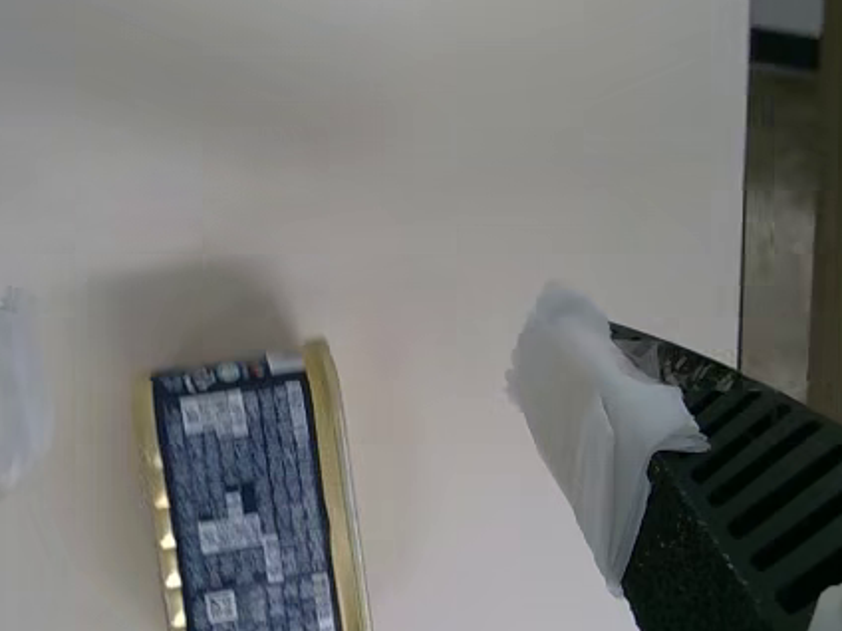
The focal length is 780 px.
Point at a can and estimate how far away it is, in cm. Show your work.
Position in the image: (243, 437)
Opposite edges: (157, 549), (356, 519)
Size in pixels = sqrt((356 - 157)**2 + (549 - 519)**2) = 201 px
Real size ~ 5.0 cm
Depth = focal length * real size / size in pixels = 780 * 5.0 / 201 = 19.4 cm
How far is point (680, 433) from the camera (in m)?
0.082
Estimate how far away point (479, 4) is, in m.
0.261
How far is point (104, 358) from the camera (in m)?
0.235
